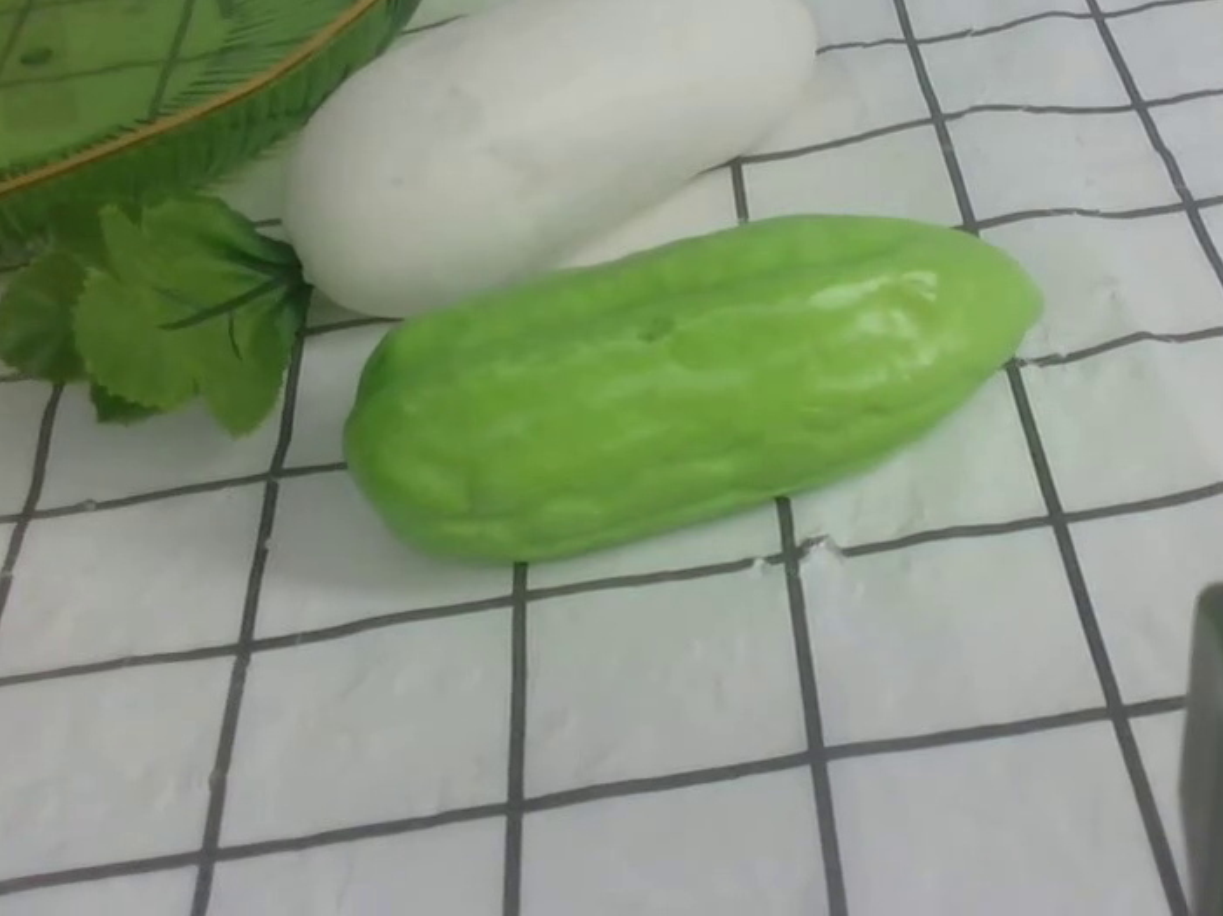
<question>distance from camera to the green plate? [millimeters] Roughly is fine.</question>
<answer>448 millimeters</answer>
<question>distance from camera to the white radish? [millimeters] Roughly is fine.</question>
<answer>317 millimeters</answer>
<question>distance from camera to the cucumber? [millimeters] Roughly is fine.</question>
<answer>261 millimeters</answer>
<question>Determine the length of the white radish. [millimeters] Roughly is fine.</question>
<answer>126 millimeters</answer>
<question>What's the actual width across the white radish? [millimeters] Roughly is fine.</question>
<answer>54 millimeters</answer>
